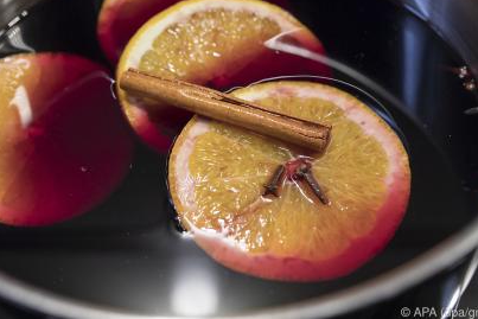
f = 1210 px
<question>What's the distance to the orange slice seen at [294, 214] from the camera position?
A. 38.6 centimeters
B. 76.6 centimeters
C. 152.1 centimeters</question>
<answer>A.</answer>
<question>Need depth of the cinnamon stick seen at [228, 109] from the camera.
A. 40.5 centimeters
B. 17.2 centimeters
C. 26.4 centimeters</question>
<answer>A.</answer>
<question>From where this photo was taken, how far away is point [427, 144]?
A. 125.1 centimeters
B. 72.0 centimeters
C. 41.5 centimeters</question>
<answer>C.</answer>
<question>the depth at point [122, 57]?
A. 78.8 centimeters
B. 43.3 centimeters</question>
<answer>B.</answer>
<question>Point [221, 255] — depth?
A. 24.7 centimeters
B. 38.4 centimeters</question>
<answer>B.</answer>
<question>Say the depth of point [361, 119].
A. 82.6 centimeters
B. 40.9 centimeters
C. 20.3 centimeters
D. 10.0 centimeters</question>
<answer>B.</answer>
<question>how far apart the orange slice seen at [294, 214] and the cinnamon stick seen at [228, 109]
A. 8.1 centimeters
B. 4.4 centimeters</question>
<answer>B.</answer>
